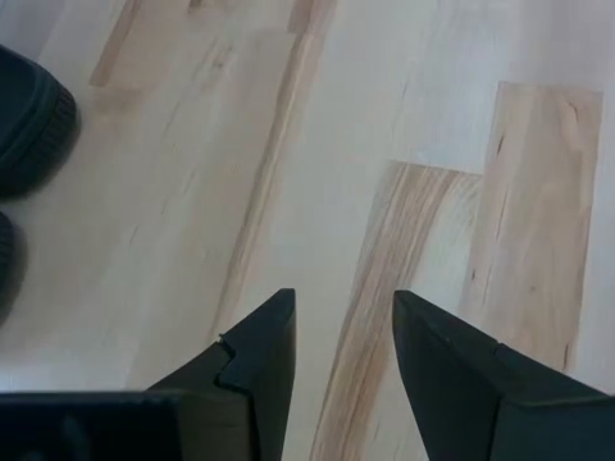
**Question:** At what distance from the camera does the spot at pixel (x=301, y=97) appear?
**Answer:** about 212 millimeters

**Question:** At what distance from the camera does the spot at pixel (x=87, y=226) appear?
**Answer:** about 208 millimeters

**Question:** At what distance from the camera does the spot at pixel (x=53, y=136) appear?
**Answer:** about 212 millimeters

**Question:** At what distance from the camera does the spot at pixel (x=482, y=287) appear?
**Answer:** about 170 millimeters

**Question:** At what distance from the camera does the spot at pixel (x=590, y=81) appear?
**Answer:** about 191 millimeters

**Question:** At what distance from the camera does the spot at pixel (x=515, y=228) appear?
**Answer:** about 175 millimeters

